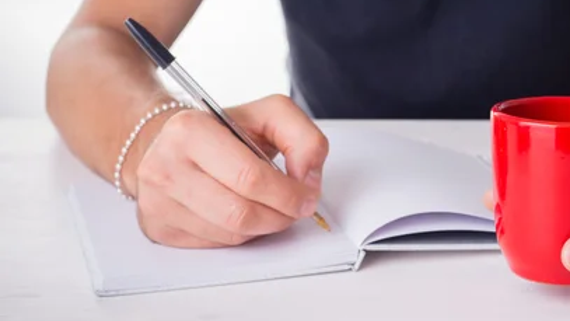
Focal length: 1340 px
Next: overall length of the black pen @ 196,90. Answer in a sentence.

That's around 6.0 inches.

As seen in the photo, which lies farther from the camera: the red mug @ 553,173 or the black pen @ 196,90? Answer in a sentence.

The farther one is the black pen.

